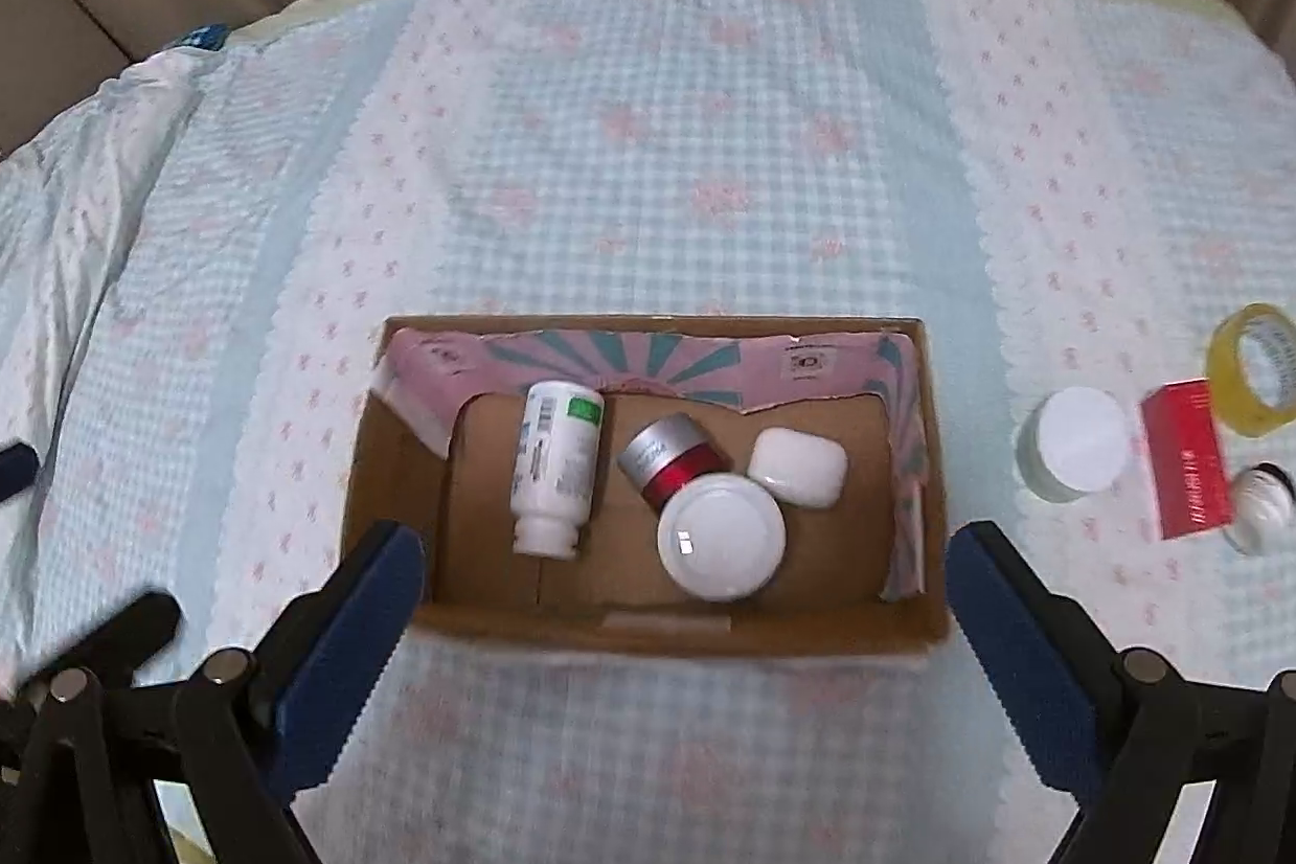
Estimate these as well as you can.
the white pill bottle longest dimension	10.5cm
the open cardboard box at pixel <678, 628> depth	29.4cm
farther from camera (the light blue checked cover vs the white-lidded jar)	the light blue checked cover
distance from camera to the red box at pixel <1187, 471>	30.1cm
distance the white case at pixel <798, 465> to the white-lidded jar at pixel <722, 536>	6.9cm
